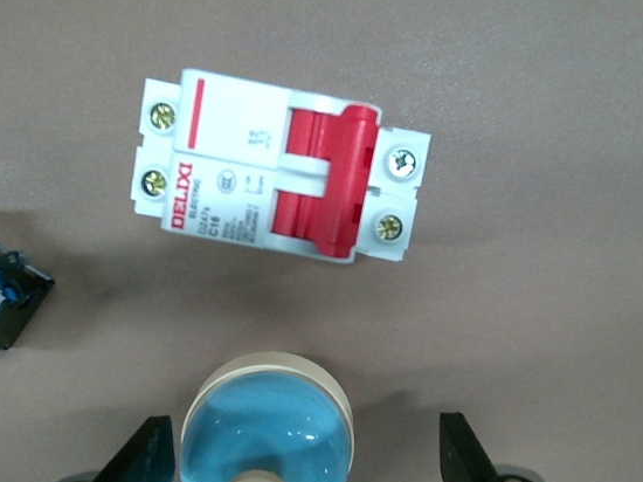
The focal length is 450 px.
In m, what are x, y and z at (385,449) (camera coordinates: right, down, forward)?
(0.025, 0.083, 0.175)

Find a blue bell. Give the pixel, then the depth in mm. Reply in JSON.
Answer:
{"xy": [268, 450], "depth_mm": 137}

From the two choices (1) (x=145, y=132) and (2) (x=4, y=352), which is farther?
(2) (x=4, y=352)

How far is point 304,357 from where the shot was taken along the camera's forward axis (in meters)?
0.171

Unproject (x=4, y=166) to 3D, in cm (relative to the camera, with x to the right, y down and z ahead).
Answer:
(-11.2, -2.6, 16.3)

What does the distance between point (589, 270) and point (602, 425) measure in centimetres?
6.4

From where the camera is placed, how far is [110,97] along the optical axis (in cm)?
16.0

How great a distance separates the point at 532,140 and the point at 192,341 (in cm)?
14.5

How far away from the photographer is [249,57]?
15.8 centimetres

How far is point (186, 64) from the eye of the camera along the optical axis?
159 mm

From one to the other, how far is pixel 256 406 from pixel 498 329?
9.4 centimetres

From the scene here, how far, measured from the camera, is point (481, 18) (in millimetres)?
157

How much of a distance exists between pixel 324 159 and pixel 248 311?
89 millimetres

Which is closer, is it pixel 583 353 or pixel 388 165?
pixel 388 165

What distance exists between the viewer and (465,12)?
0.513 feet

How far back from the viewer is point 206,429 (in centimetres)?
14.0

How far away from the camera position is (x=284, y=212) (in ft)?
0.326

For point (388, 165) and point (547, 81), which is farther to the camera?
point (547, 81)
